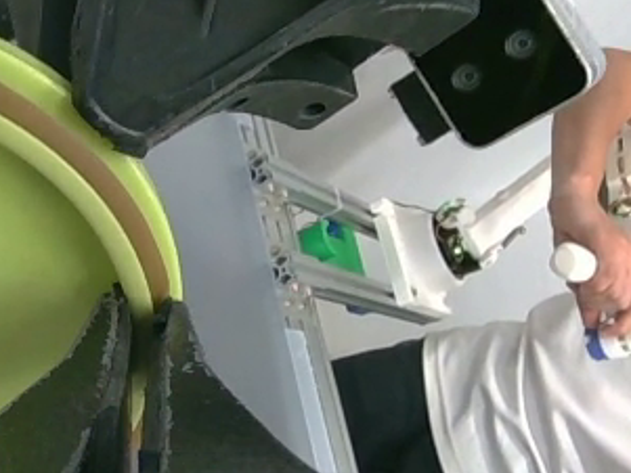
The difference in camera distance, point x=284, y=434 minus point x=49, y=233, is 64.9 centimeters.
Comparing point x=40, y=122 with point x=451, y=430, the nearer to the camera is point x=40, y=122.
From where the picture was taken, point x=24, y=455 is about 7.5 centimeters away.
The nearer to the camera, of point x=625, y=381 and point x=131, y=44, is point x=131, y=44.
